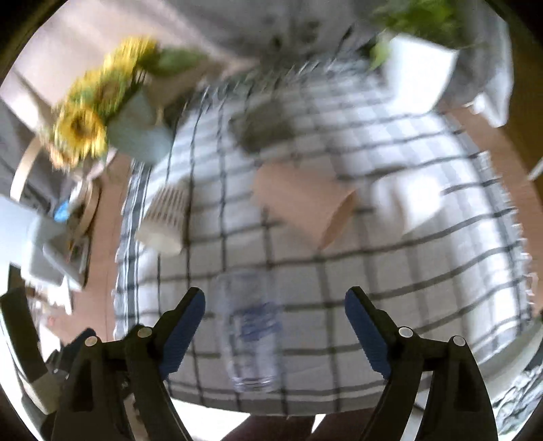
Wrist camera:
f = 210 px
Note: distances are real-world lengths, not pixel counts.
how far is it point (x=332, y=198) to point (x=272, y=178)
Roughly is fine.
7 cm.
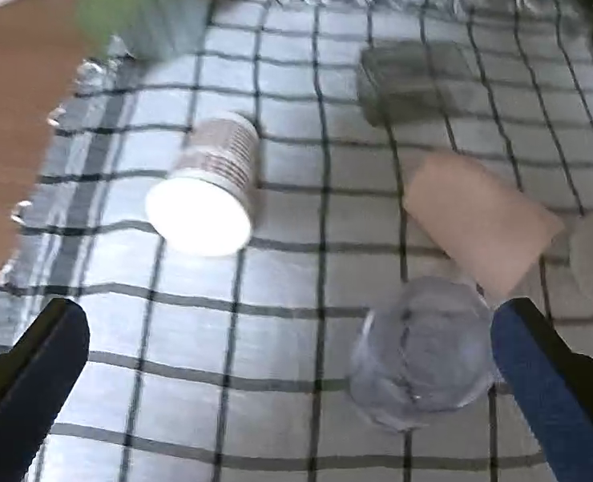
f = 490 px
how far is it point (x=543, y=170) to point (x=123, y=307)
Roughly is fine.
38 cm.
